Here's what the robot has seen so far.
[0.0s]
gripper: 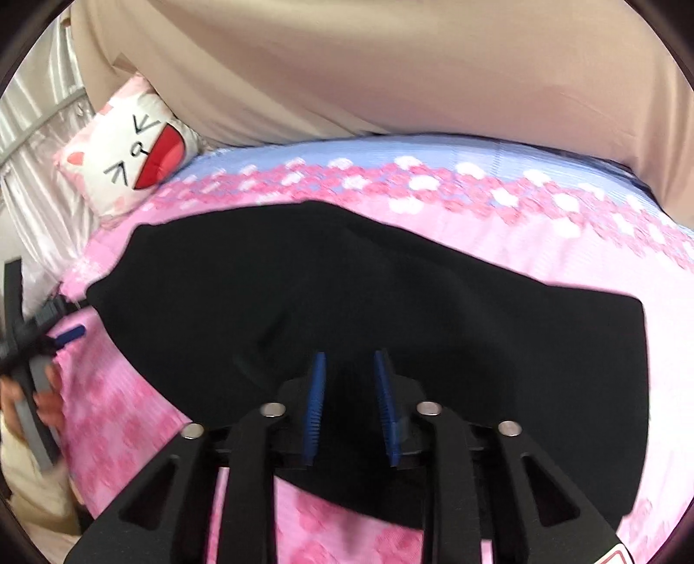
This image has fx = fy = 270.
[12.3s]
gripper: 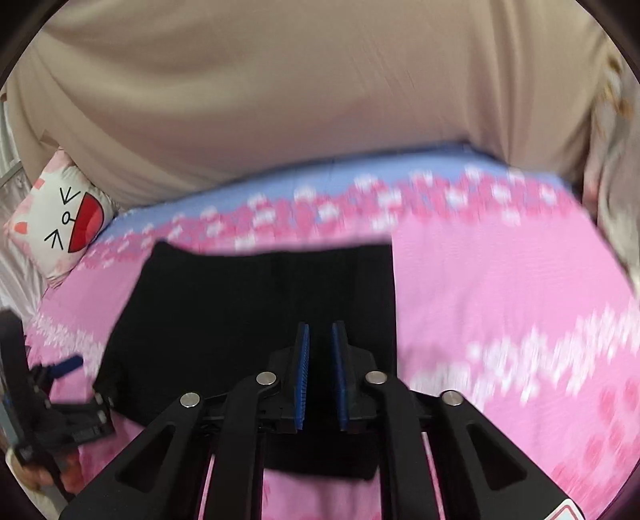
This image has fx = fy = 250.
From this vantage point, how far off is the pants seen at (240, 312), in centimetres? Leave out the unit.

20.1

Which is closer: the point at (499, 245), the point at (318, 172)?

point at (499, 245)

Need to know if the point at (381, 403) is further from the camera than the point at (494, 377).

No.

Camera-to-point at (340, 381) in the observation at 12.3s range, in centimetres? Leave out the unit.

8.0

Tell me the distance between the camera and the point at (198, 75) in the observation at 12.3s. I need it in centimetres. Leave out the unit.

24.8

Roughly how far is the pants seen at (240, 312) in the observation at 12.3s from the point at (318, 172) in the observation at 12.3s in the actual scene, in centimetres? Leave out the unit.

32.1

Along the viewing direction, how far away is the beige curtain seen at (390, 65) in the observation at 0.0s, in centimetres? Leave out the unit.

24.4

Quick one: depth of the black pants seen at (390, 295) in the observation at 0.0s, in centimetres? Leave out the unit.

18.0

